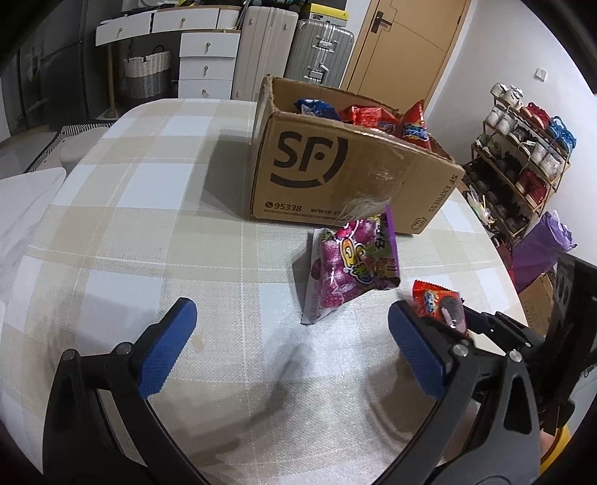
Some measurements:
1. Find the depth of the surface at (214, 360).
12.9 cm.
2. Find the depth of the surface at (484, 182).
127.9 cm.
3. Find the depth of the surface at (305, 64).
113.9 cm.
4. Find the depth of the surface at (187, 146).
27.0 cm.
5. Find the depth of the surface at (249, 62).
112.2 cm.
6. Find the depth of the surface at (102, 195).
18.8 cm.
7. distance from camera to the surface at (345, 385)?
13.6 cm.
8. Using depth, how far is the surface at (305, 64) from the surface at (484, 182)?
155.8 cm.
